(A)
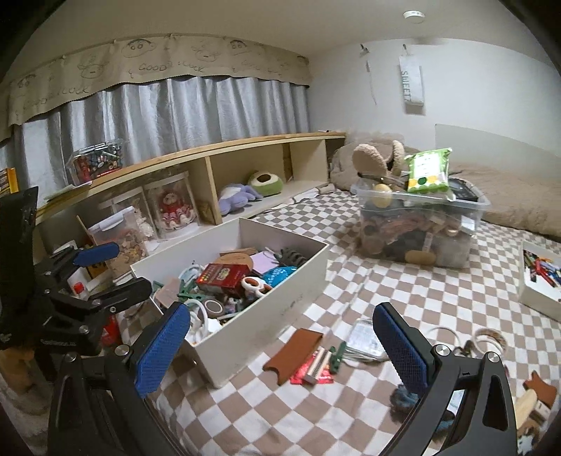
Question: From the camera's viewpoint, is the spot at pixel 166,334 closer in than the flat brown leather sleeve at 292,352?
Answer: Yes

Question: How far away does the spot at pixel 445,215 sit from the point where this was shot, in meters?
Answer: 0.414 meters

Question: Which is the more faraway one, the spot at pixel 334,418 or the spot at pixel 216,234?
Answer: The spot at pixel 216,234

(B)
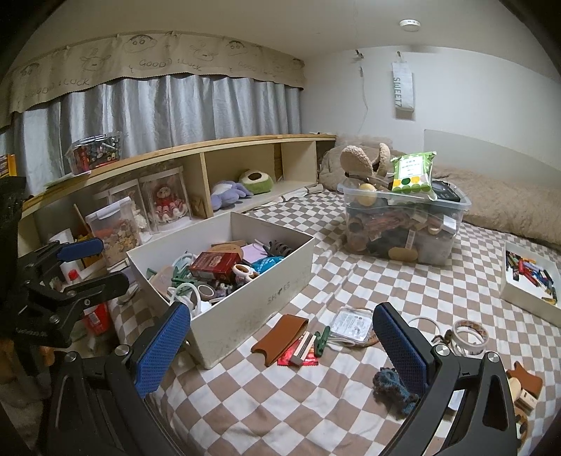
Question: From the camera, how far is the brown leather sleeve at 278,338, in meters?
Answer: 0.328 meters

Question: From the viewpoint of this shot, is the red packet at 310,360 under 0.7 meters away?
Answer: Yes

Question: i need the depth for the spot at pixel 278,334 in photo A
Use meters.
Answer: 0.354 meters

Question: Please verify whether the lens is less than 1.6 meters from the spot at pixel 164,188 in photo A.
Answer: Yes

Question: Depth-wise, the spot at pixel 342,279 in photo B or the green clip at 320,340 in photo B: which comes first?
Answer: The green clip at 320,340 in photo B

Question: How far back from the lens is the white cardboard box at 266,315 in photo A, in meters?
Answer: 0.301 meters

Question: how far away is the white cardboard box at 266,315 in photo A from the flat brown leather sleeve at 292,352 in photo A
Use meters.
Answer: 0.076 meters

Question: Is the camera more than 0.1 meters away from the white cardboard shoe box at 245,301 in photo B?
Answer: Yes

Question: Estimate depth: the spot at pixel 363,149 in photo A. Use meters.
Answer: 0.481 meters

